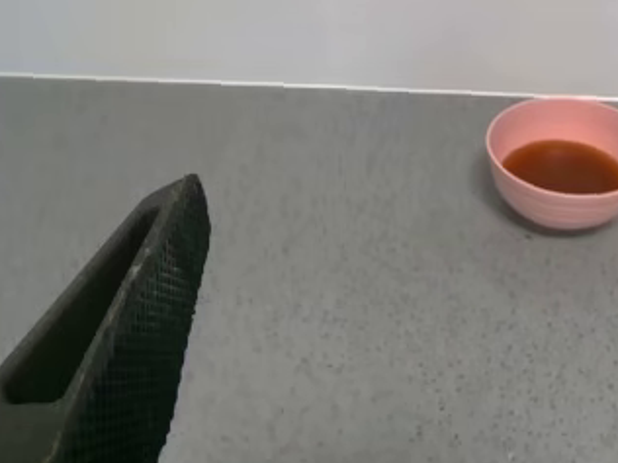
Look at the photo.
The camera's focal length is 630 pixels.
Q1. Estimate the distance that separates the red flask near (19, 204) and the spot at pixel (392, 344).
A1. I can't answer that: there isn't a red flask in the photo.

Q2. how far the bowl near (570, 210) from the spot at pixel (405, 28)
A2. Roughly 0.315 m.

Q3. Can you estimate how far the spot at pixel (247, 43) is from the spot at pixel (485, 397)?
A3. Roughly 0.520 m.

